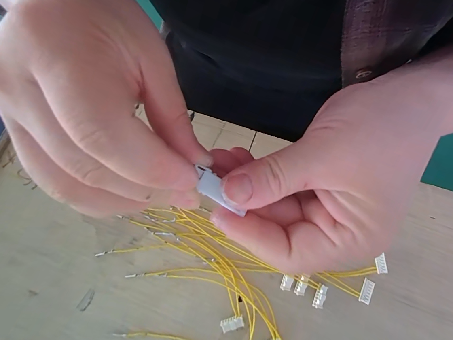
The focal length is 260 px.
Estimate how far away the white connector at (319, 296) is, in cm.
23.0
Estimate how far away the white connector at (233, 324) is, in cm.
22.6
